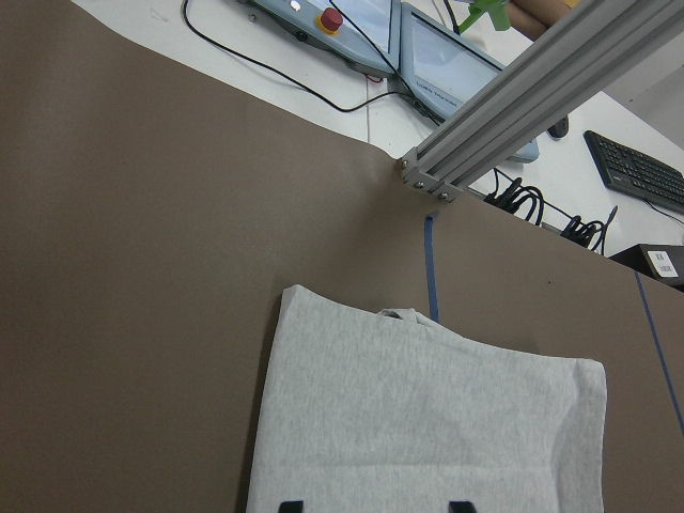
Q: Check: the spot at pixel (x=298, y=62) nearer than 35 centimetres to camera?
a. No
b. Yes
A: a
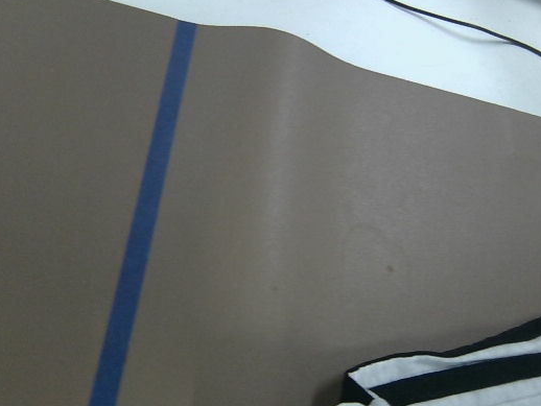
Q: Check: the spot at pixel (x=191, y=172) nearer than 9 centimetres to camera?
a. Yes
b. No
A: b
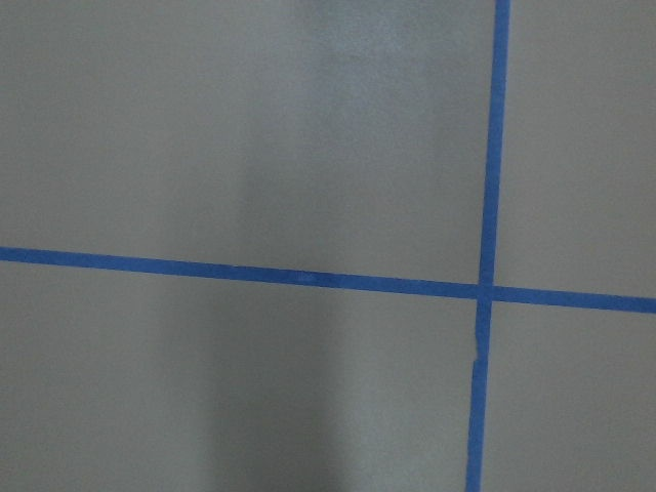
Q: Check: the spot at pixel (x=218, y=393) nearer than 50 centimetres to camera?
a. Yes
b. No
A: a
